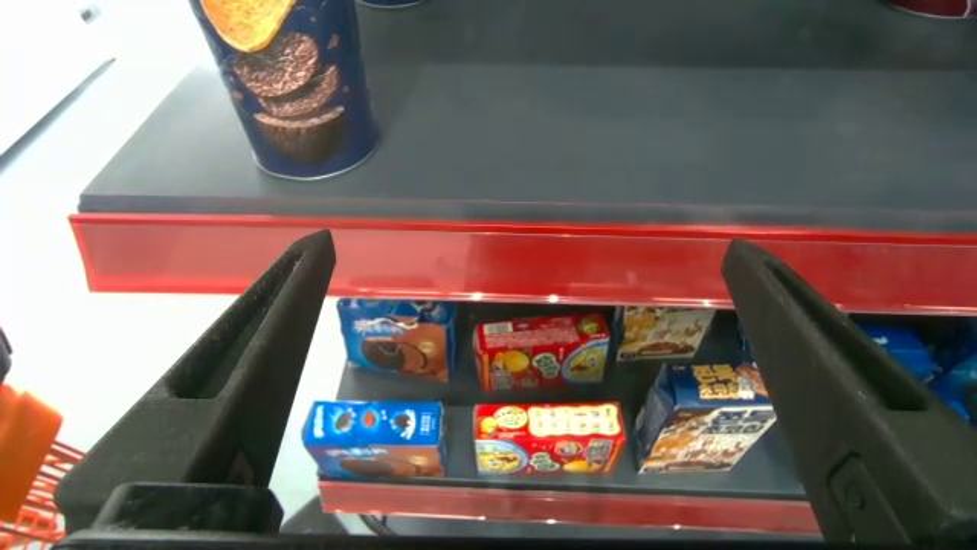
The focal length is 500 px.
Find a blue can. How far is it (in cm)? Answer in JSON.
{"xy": [283, 43], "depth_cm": 19.8}
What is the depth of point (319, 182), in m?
0.236
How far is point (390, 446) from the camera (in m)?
0.473
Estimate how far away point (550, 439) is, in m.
0.479
